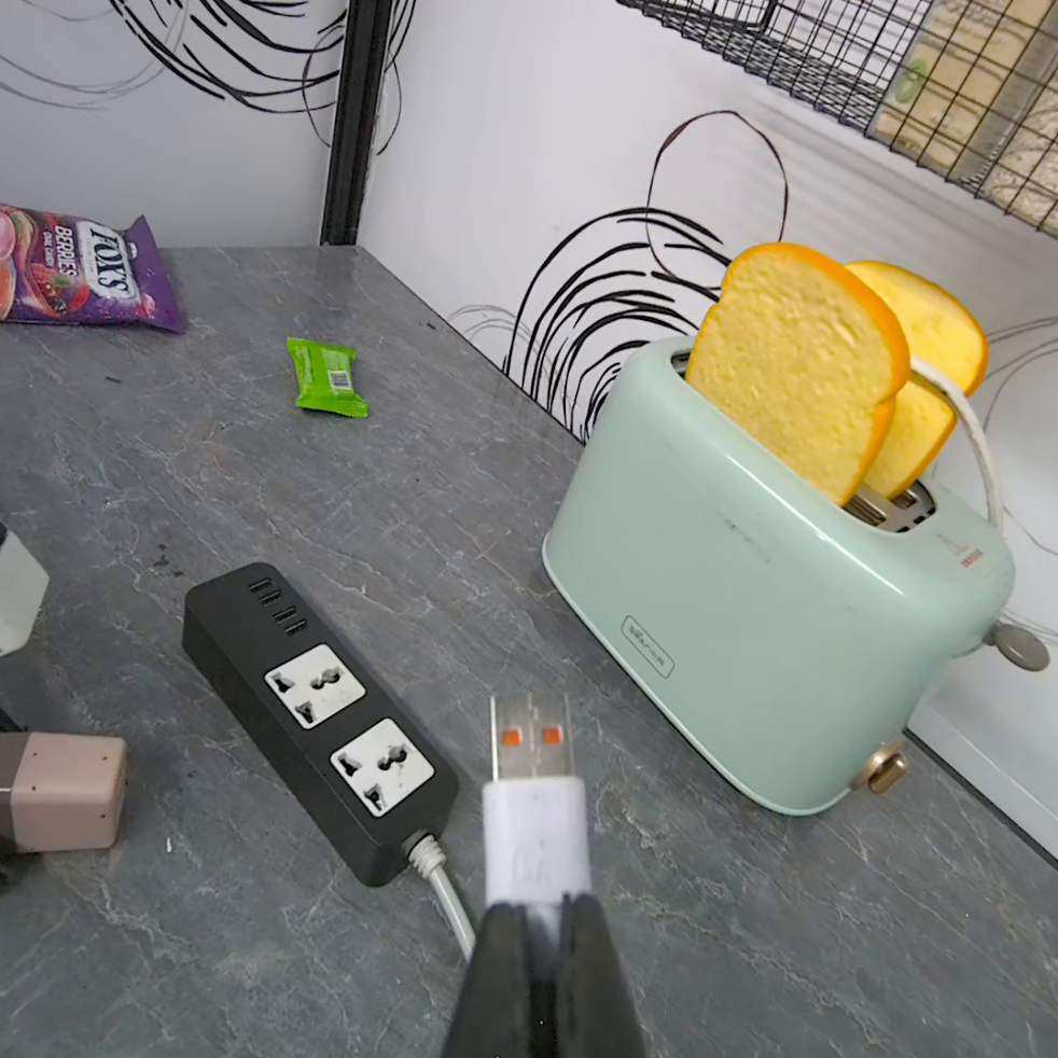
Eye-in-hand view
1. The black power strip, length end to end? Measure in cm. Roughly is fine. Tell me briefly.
I'd put the black power strip at 16 cm.
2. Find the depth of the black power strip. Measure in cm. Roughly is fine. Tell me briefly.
32 cm from the camera.
